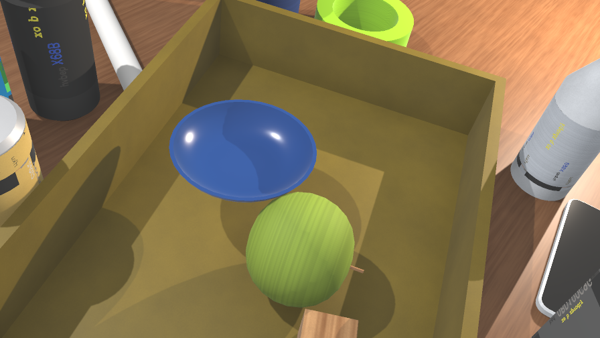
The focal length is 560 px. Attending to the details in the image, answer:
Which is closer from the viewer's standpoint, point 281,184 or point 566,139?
point 281,184

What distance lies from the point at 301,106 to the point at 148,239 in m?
0.216

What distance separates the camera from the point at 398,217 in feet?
1.617

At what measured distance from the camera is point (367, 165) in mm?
531

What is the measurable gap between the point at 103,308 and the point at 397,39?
398mm

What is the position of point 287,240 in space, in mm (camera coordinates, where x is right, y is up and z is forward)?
(-8, -47, 367)

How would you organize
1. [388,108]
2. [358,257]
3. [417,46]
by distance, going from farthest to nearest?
[417,46], [388,108], [358,257]

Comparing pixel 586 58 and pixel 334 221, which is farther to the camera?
pixel 586 58

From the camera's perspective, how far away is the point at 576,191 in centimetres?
55.2

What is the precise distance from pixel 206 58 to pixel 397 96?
201mm

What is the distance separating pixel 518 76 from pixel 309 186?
0.331 meters

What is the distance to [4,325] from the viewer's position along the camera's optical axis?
14.62 inches

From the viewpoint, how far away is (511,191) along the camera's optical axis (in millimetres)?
539

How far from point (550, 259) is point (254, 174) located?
0.873 ft

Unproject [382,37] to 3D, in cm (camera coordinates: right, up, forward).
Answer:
(8.9, 14.0, 59.8)

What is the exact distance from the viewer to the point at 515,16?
76.7cm

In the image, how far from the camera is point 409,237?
0.480 metres

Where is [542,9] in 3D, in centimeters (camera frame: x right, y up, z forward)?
(34.4, 22.7, 79.2)

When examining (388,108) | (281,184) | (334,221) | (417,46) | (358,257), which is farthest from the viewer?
(417,46)

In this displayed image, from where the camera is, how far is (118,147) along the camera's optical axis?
1.471ft

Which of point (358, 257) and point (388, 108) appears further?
point (388, 108)

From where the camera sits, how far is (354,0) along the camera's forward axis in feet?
2.163

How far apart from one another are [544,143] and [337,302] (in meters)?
0.242
